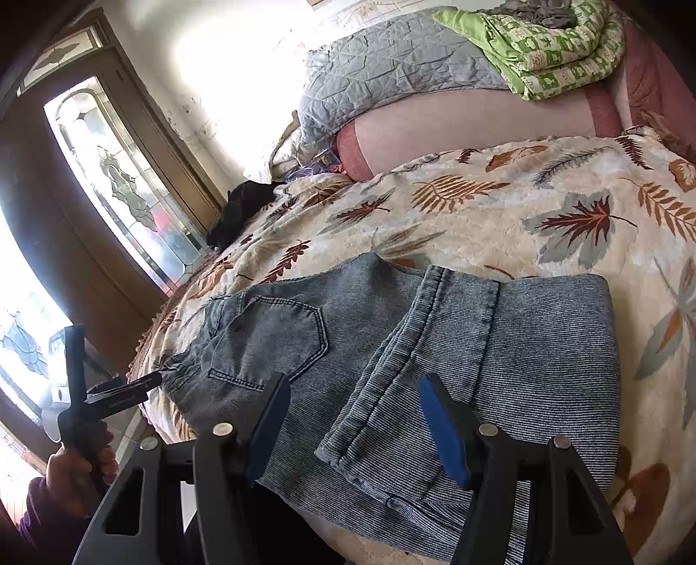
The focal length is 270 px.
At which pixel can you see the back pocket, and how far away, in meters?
(278, 334), 0.253 meters

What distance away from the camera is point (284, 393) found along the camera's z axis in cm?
10.5

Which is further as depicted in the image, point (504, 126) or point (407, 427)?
point (504, 126)

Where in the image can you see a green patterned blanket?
(553,47)

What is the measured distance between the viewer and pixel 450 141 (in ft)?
1.705

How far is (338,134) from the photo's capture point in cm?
66.8

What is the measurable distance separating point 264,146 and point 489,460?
1021 mm

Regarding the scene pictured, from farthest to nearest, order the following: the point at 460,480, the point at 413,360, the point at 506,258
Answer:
the point at 506,258 → the point at 413,360 → the point at 460,480

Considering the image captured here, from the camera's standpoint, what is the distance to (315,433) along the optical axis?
17.8 centimetres

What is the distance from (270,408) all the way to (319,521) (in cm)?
14.7

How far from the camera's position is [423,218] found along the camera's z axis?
0.359m

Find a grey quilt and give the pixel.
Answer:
[391,65]

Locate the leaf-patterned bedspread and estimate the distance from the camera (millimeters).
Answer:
(500, 226), 269 millimeters

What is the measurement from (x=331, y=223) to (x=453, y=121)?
391 millimetres

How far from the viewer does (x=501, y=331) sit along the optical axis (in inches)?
6.46

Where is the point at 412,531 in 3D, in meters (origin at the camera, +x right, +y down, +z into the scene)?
(0.034, 0.128, 0.109)

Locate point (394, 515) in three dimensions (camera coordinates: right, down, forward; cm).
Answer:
(2.5, 12.5, 12.3)

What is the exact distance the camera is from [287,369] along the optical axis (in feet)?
0.733

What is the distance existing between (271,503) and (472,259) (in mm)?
306

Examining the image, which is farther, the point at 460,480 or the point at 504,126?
the point at 504,126

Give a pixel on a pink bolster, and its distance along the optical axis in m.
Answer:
(470, 130), 0.478 m

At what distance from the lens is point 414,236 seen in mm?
340
